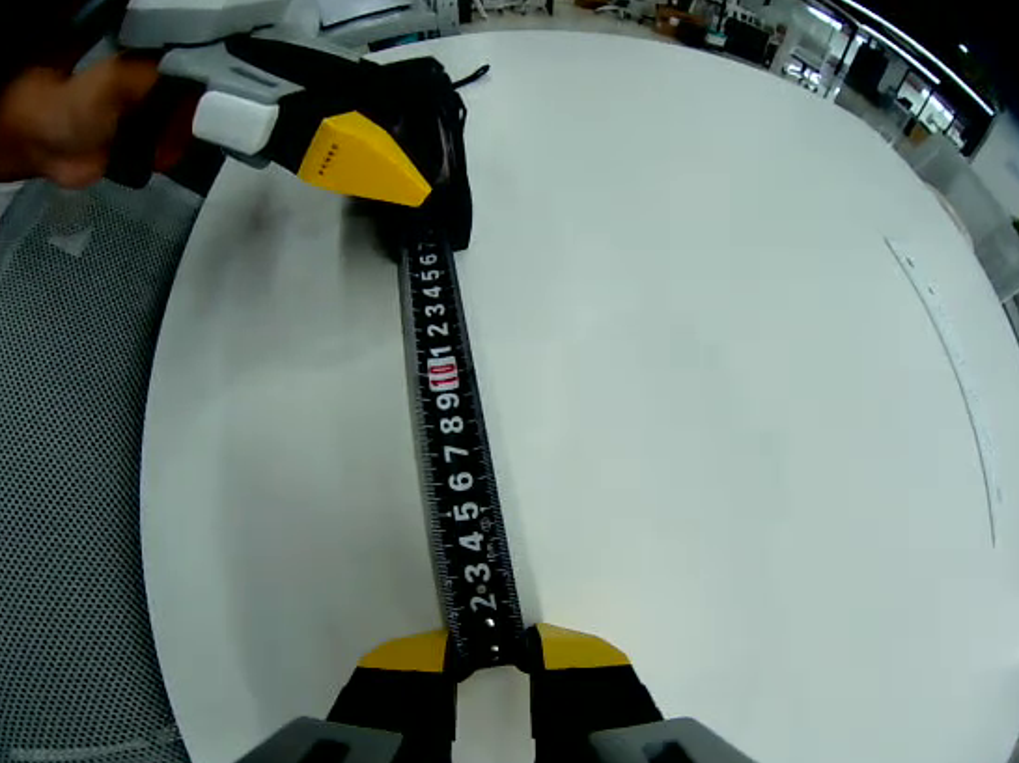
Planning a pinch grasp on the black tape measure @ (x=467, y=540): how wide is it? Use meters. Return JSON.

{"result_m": 0.023}

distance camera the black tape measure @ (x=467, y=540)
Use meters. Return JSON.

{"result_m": 0.118}

